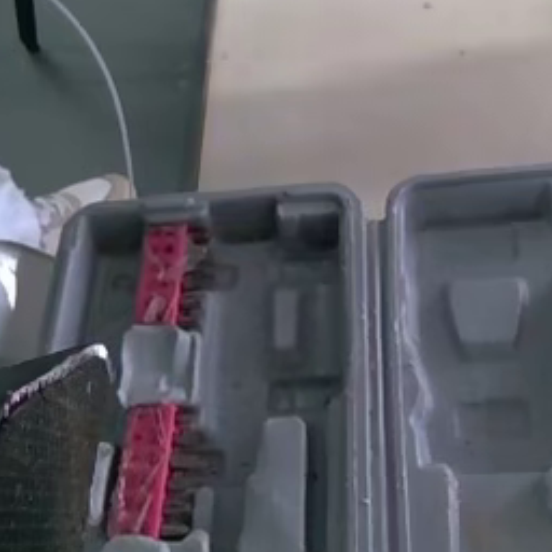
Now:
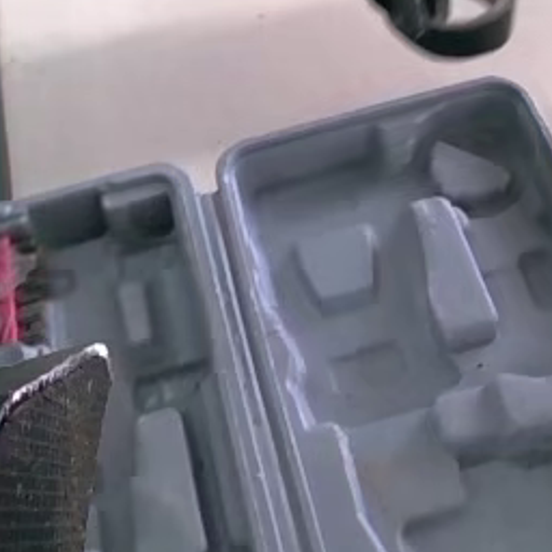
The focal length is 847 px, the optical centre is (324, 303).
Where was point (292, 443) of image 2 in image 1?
[403, 476]
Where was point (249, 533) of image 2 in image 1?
[344, 551]
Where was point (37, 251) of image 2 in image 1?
[209, 243]
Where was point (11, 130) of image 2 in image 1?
[210, 124]
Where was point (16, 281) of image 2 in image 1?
[185, 267]
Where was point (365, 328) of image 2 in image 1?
[498, 380]
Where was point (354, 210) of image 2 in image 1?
[513, 262]
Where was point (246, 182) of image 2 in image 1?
[414, 215]
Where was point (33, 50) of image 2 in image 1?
[243, 52]
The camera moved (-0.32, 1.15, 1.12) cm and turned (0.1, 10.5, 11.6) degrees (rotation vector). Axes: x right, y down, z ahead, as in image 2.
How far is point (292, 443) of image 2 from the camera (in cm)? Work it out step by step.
Match in image 1: (403, 476)
Lens distortion: small
Corrected for the turn = (403, 476) rotated by (-0.1, -10.5, -11.6) degrees = (282, 473)
Disparity in y = 473 - 443 = 30 px
Pixels from centre = 473 - 303 = 170 px
Depth = (focal length * move down - pixels from centre * move ahead) / disparity = (847 * 1.15 - 170 * 1.12) / 30 = (974.05 - 190.4) / 30 = 783.65 / 30 = 26.1 cm
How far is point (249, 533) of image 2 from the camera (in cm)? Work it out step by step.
Match in image 1: (344, 551)
Lens distortion: small
Corrected for the turn = (344, 551) rotated by (-0.1, -10.5, -11.6) degrees = (239, 561)
Disparity in y = 561 - 533 = 28 px
Pixels from centre = 561 - 303 = 258 px
Depth = (focal length * move down - pixels from centre * move ahead) / disparity = (847 * 1.15 - 258 * 1.12) / 28 = (974.05 - 288.96) / 28 = 685.09 / 28 = 24.5 cm
